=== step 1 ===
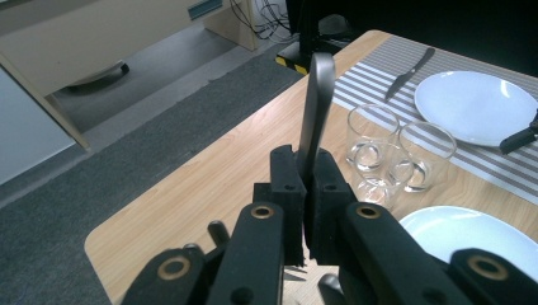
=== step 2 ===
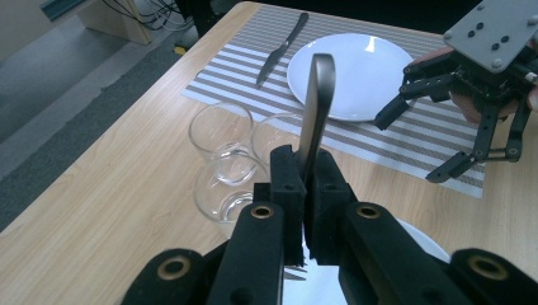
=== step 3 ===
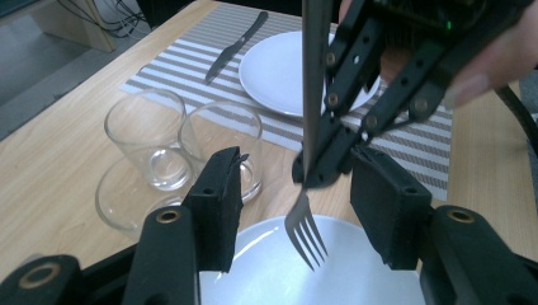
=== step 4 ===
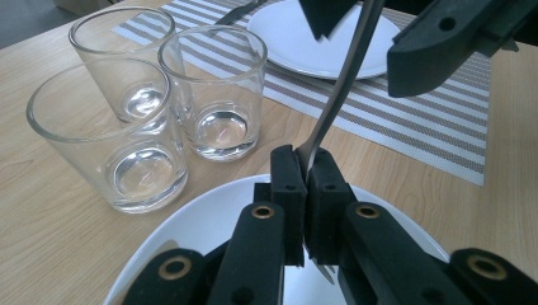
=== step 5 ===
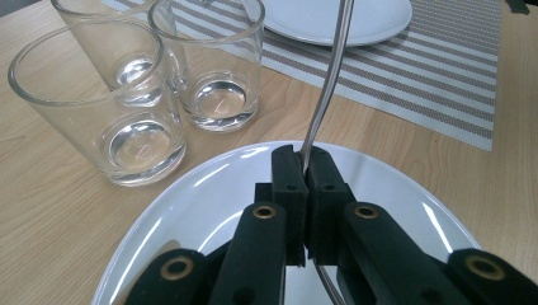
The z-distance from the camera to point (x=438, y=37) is 0.3 m.
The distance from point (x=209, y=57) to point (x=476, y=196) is 0.2 m.
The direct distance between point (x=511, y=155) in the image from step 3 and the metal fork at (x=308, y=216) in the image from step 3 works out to 0.3 m.
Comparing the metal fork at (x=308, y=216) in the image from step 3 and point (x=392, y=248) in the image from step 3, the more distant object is the metal fork at (x=308, y=216) in the image from step 3.
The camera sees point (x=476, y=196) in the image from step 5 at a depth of 0.2 m.
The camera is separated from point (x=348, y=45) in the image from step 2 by 0.5 m.
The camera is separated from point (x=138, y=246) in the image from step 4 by 0.2 m.
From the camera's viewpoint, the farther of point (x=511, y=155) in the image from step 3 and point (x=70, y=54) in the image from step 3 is point (x=70, y=54) in the image from step 3.
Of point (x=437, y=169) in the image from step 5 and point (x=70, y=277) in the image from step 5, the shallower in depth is point (x=70, y=277) in the image from step 5.
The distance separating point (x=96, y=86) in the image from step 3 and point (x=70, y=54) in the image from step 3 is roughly 1.5 m.
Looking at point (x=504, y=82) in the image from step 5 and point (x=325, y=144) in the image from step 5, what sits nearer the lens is point (x=325, y=144) in the image from step 5.
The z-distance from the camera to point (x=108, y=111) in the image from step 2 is 1.3 m.
